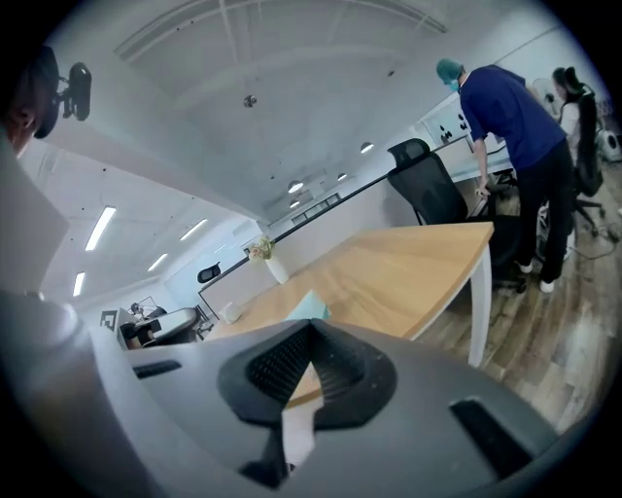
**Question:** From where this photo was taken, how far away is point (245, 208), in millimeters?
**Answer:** 3380 millimeters

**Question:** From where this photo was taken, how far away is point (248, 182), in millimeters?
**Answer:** 3883 millimeters

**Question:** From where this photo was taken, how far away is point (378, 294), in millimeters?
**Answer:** 317 millimeters

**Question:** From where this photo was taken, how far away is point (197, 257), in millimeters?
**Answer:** 4590 millimeters

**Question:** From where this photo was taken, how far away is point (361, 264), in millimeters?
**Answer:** 521 millimeters

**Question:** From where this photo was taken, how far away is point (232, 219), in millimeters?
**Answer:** 4799 millimeters

